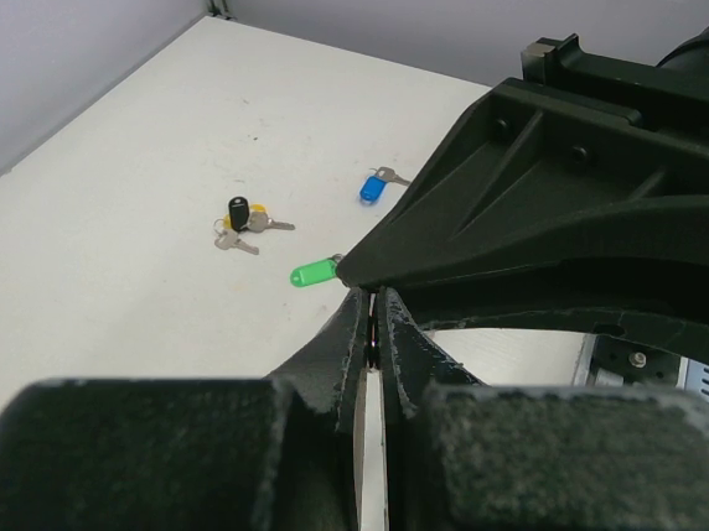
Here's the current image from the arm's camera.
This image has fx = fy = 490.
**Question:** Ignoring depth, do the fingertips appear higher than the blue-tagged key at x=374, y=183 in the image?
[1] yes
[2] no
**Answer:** [2] no

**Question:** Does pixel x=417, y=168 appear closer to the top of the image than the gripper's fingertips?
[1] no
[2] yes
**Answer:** [2] yes

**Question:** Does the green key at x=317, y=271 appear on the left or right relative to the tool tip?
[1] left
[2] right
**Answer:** [1] left

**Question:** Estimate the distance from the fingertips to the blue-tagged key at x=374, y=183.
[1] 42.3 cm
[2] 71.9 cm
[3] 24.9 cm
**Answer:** [1] 42.3 cm

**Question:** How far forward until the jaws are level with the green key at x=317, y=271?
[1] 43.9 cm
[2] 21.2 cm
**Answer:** [2] 21.2 cm

